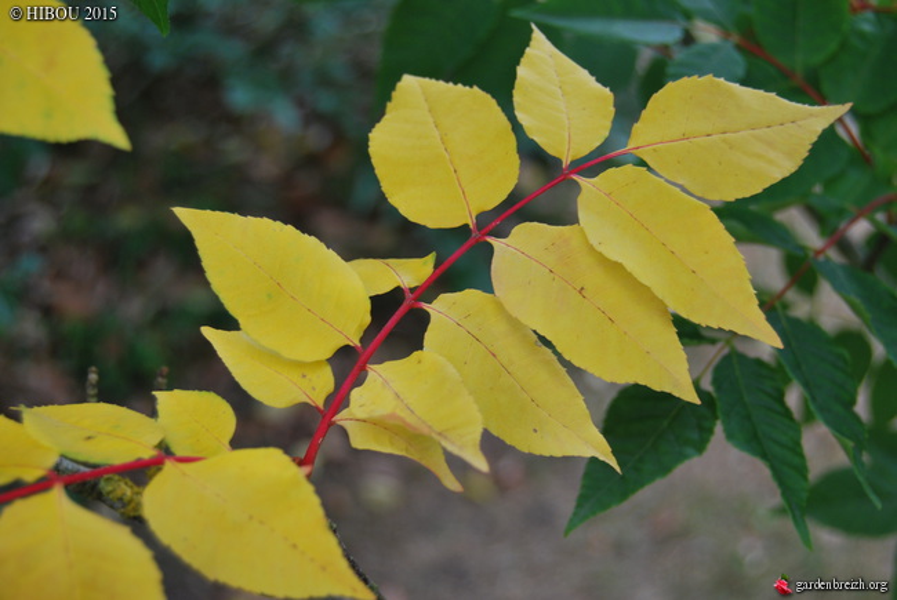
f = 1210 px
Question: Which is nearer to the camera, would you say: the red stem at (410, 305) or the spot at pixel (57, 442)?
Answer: The spot at pixel (57, 442) is the nearer one.

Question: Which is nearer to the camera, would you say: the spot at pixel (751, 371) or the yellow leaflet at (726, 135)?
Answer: The yellow leaflet at (726, 135) is the nearer one.

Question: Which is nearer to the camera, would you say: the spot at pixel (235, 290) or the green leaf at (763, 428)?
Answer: The spot at pixel (235, 290) is the nearer one.

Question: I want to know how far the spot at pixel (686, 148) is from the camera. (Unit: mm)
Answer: About 378 millimeters.

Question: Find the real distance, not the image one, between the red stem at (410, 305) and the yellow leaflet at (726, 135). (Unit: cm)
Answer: 11.2 centimeters or so.

